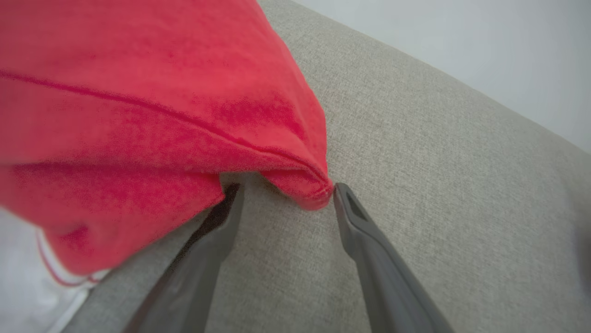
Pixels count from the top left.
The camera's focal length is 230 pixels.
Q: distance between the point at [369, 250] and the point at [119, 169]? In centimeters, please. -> 7.3 cm
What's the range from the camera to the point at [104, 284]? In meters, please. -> 0.076 m
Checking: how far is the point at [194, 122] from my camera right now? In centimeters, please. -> 6.1 cm
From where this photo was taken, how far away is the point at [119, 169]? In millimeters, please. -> 55 mm
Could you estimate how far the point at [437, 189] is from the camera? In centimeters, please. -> 12.3 cm
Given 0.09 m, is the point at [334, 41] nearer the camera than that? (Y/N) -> N
